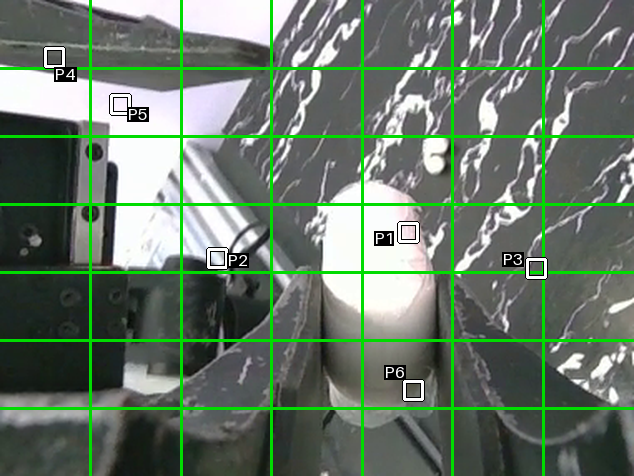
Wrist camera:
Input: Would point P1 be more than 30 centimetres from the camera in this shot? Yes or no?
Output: no
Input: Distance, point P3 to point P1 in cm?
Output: ~30.7 centimetres
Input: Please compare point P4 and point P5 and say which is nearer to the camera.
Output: point P4
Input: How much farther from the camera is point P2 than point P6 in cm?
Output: ~56.3 centimetres
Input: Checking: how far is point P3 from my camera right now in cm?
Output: ~42.0 centimetres
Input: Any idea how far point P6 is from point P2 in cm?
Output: ~57.6 centimetres
